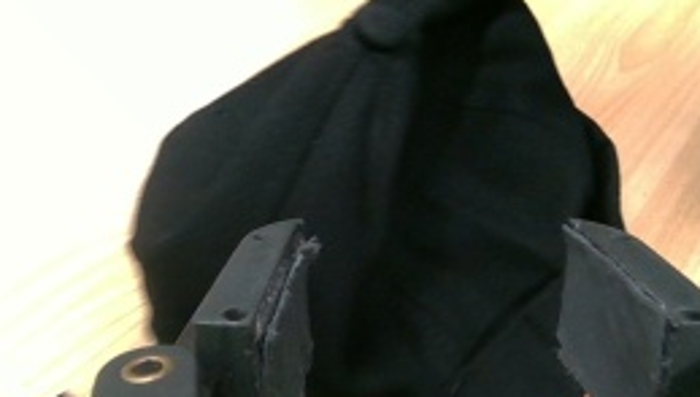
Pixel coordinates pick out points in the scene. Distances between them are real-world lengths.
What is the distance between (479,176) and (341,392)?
0.095m

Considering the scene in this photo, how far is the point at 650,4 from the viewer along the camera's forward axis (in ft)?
1.148

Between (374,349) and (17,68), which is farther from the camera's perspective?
(17,68)

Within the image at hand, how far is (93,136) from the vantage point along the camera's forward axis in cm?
29.5

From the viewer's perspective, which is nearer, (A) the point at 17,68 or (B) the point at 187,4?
(A) the point at 17,68

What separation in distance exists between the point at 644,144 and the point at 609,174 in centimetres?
4.6

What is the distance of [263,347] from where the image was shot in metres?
0.073

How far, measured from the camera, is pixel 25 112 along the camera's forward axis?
1.023 feet

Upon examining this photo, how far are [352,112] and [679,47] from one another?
0.769ft

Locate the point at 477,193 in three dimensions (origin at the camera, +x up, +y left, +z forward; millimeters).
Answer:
(2, -47, 217)

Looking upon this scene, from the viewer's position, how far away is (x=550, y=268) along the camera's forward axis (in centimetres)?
20.6

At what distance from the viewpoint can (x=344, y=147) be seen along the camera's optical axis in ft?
0.562

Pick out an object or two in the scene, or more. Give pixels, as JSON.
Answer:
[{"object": "cap", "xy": [409, 152]}]

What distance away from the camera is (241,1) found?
382mm

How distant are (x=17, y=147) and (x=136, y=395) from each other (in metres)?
0.273

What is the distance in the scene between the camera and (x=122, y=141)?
0.952 ft

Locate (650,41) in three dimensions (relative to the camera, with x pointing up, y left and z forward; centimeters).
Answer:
(8.7, -16.6, 32.2)

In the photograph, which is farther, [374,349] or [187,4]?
[187,4]
